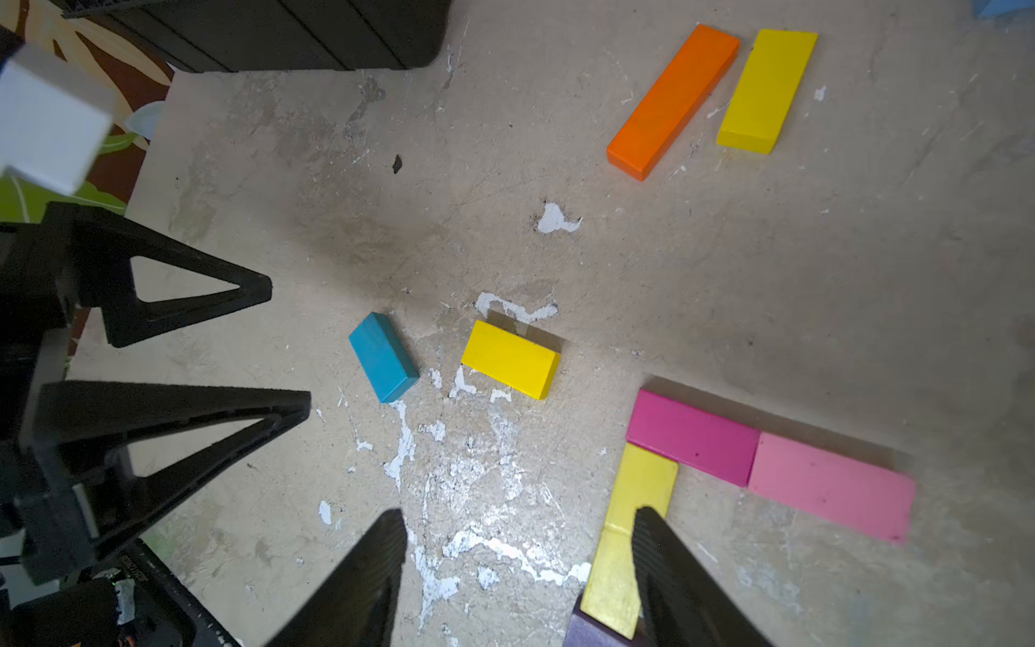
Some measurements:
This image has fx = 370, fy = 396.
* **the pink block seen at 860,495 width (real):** 0.03m
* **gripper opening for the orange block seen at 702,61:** 0.03m
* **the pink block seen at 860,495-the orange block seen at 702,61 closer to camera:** the pink block
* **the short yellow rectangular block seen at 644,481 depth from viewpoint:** 0.20m
